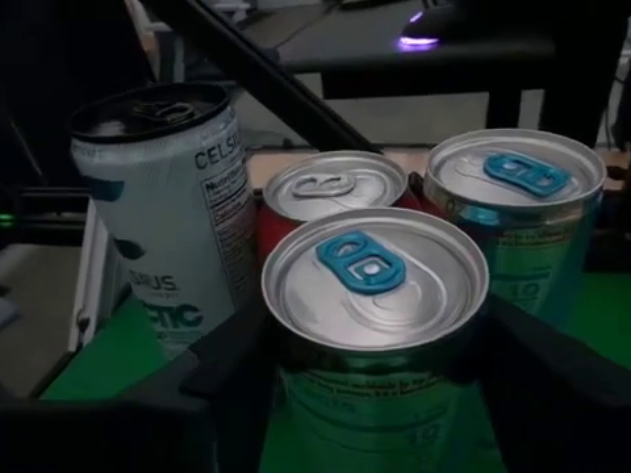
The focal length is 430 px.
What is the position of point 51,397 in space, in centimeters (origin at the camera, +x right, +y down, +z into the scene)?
(-14.9, 9.1, 24.2)

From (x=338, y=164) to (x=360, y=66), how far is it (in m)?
0.483

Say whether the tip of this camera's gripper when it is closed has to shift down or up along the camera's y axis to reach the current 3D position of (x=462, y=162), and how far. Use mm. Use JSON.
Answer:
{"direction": "up", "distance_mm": 43}

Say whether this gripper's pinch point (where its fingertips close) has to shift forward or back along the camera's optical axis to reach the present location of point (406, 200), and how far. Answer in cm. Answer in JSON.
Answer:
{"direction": "forward", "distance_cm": 3.5}

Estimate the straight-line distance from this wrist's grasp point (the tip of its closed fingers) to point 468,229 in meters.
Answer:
0.040

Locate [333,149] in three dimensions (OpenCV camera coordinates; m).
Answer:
(0.011, -0.054, 0.265)

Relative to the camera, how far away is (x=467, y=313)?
8.5 cm

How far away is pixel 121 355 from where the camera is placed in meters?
0.263

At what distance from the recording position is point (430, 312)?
0.286 feet

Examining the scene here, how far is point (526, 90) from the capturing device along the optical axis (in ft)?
1.826

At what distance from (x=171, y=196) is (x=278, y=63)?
0.490 ft

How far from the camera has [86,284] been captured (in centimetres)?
28.7

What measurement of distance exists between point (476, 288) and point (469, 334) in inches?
0.41

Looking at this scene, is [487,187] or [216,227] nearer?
[487,187]

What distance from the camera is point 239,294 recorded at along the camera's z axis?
0.166 metres

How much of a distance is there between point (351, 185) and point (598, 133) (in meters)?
0.557

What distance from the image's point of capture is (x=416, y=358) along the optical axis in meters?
0.081

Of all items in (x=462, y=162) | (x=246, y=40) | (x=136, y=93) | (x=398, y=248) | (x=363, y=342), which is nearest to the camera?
(x=363, y=342)

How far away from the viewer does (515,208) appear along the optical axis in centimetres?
11.5

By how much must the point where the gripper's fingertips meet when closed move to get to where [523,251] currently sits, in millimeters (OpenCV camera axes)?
(46, -15, 11)

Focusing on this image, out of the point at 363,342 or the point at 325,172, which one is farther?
the point at 325,172

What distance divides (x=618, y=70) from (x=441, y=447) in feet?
2.003

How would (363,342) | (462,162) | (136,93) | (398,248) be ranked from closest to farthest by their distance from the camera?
(363,342)
(398,248)
(462,162)
(136,93)

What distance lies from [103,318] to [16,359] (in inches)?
2.66

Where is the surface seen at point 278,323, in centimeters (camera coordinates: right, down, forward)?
(-0.8, 1.8, 9.0)

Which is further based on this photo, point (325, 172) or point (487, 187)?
point (325, 172)

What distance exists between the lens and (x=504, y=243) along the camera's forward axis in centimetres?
12.0
